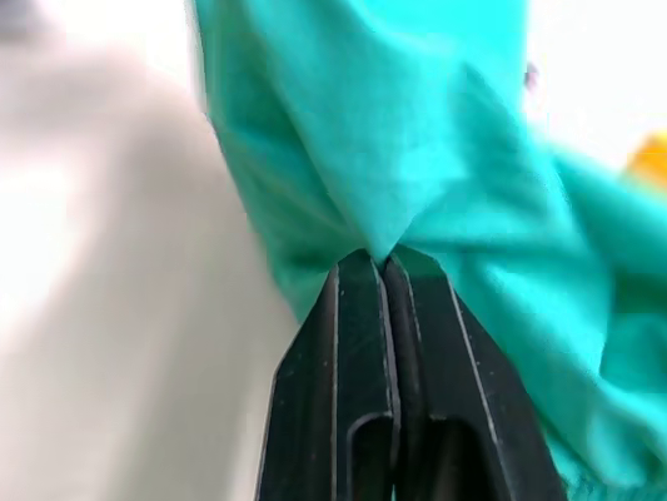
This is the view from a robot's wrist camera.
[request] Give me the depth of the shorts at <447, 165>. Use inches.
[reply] I'd say 3.5 in.
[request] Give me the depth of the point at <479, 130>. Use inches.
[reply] I'd say 3.6 in.
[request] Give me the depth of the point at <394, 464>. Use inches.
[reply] I'd say 2.4 in.
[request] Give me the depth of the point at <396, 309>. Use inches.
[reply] I'd say 2.8 in.
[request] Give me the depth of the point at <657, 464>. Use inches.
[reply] I'd say 3.5 in.
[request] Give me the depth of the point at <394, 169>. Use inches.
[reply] I'd say 3.3 in.
